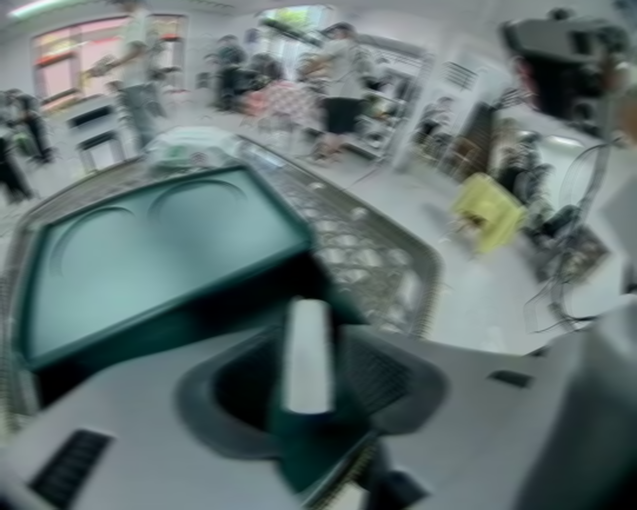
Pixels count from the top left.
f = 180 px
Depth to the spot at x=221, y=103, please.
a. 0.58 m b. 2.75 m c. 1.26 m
b.
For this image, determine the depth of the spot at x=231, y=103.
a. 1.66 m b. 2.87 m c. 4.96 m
b.
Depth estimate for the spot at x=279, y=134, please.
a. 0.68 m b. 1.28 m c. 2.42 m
c.
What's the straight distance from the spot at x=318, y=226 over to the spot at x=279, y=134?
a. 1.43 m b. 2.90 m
b.
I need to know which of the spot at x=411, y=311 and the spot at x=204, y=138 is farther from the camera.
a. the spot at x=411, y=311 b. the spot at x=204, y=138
b.
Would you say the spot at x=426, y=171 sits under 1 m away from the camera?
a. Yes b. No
b.
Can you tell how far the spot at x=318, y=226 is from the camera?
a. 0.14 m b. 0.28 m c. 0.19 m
b.
